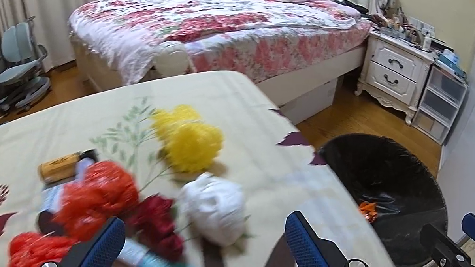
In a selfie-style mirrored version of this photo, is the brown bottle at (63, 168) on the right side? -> yes
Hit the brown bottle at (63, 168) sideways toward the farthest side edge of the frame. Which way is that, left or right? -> right
